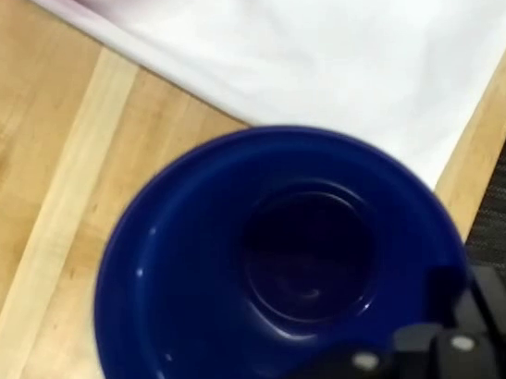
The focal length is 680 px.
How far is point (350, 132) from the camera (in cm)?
47.7
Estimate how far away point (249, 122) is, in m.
0.47
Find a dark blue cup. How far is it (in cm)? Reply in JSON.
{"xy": [284, 237], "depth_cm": 21.1}
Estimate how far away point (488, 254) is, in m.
1.60
